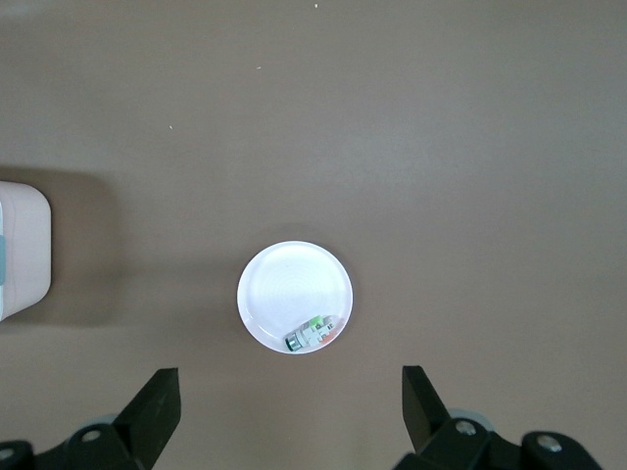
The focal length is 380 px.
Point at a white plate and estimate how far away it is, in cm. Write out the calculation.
Location: (295, 283)
Edges: (237, 297), (352, 297)
Apparent span = 352 - 237 = 115 px
True span ≈ 18.4 cm
Distance = focal length × true span / apparent span = 380 × 18.4 / 115 = 60.8 cm
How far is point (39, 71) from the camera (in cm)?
58.8
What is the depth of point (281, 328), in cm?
62.4
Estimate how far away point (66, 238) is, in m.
0.613
